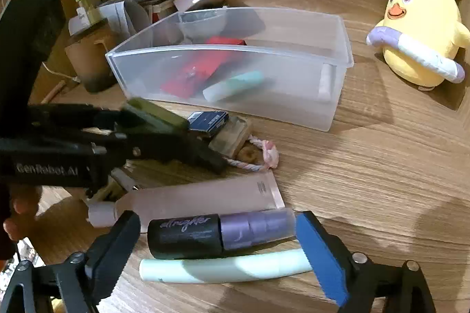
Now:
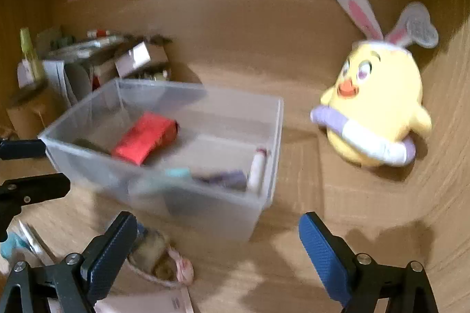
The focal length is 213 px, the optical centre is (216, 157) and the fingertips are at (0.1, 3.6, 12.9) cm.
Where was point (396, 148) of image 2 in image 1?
[447, 61]
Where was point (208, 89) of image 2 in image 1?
[270, 10]
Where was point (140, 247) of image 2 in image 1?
[220, 133]
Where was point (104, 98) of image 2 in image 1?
[165, 33]
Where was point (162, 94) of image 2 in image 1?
[226, 23]
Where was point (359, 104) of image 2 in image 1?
[408, 22]
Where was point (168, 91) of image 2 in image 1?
[232, 15]
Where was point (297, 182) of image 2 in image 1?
[364, 92]
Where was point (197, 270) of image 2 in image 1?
[281, 156]
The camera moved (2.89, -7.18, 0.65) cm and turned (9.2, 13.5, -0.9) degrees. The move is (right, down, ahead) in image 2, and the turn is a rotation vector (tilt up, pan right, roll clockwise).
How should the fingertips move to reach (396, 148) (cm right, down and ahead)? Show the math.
In image 1: (447, 61)
Lens distortion: too large to triangulate
Depth: about 17.5 cm
Right of the camera: about 20.2 cm
Down from the camera: about -1.0 cm
Offset = (right, down, depth) - fingertips = (20.2, -1.0, 17.5) - (0.1, 3.6, 12.9) = (20.1, -4.6, 4.6) cm
Between the fingers? no
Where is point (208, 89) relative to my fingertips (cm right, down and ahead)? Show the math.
In image 1: (270, 10)
Lens distortion: too large to triangulate
Depth: about 26.3 cm
Right of the camera: about -1.1 cm
Down from the camera: about -8.7 cm
Offset = (right, down, depth) - fingertips = (-1.1, -8.7, 26.3) - (0.1, 3.6, 12.9) = (-1.2, -12.3, 13.4) cm
Between the fingers? no
